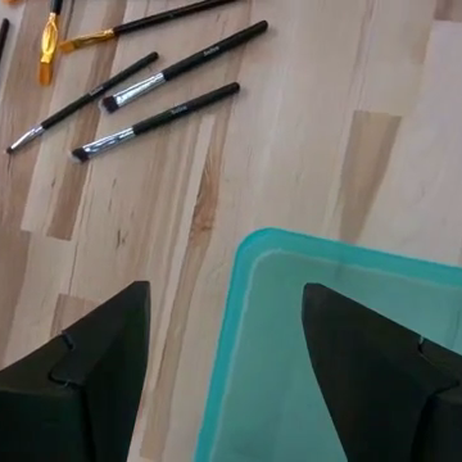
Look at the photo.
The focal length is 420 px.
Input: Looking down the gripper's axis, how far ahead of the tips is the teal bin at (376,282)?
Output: around 15.1 cm
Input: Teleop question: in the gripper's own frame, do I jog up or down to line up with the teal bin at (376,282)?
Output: down
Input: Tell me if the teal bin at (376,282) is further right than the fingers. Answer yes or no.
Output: yes
